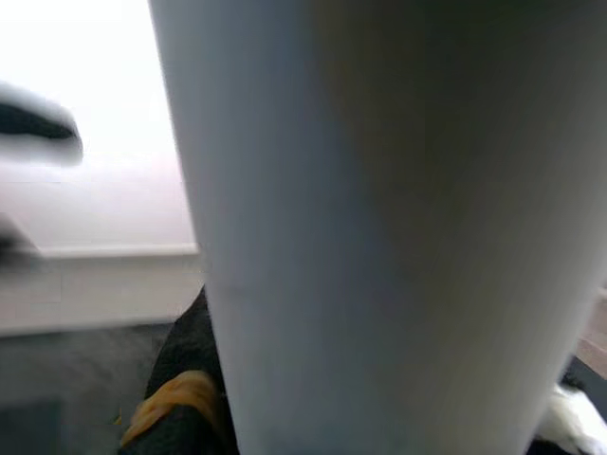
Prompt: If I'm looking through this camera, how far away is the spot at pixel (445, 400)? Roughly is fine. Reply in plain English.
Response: Roughly 6 cm.

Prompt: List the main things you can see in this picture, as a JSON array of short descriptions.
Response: ["large smooth grey-white object", "dark thing with an orange-tan band", "blurry dark shape at the left edge", "white wall", "dark grey surface", "white thing at the lower right"]

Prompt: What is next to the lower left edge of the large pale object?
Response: A dark thing with an orange-tan band on it is next to its lower left edge.

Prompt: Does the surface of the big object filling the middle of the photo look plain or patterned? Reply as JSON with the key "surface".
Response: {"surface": "plain"}

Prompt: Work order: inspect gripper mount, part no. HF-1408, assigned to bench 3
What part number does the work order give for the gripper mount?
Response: HF-1408

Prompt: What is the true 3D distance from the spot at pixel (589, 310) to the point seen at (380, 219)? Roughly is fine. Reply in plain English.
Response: I get 4 cm.

